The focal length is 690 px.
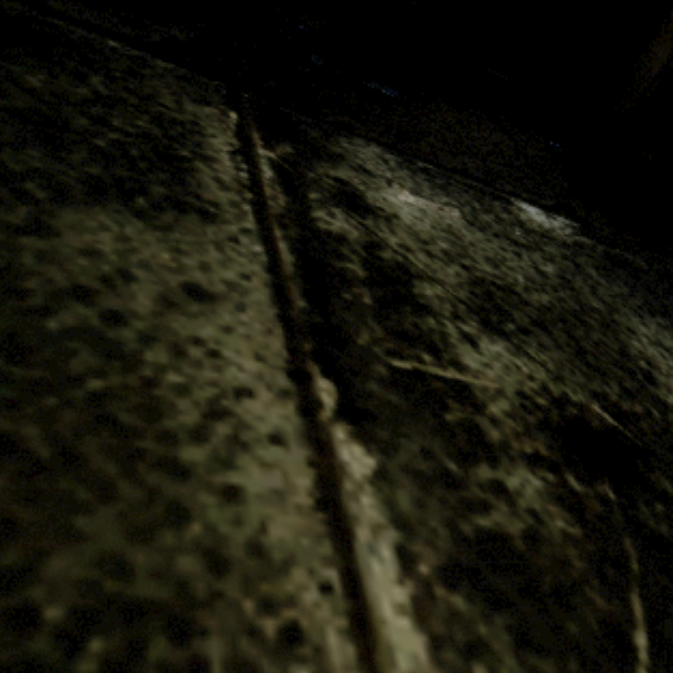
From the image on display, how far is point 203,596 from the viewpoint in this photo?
122 cm

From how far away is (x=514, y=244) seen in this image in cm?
327

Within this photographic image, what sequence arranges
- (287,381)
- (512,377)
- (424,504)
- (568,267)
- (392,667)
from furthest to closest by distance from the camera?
(568,267)
(512,377)
(287,381)
(424,504)
(392,667)

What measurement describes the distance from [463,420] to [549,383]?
0.55 metres

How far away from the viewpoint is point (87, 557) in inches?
46.6

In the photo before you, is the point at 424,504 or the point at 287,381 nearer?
the point at 424,504

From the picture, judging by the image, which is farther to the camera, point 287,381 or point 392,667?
point 287,381

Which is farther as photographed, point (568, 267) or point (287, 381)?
point (568, 267)

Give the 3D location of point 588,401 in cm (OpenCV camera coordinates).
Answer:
(91, 23, 239)

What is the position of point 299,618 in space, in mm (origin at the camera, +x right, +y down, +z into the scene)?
(-61, 512, 1262)

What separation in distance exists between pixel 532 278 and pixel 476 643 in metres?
1.97

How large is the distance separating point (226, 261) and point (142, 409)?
0.68 metres

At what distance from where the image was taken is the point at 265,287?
2.03m

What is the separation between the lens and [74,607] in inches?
43.8

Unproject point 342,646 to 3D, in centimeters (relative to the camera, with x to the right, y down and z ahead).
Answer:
(2, 56, 126)

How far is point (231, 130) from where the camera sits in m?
2.76

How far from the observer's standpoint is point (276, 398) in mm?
1683

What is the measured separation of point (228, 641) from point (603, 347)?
2.14 metres

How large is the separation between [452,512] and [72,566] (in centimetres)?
86

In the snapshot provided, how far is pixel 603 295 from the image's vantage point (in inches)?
129

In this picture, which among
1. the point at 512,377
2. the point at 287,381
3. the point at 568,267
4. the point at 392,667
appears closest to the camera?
the point at 392,667

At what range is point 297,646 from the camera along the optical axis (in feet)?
4.00

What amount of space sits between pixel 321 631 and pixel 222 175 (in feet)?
5.43
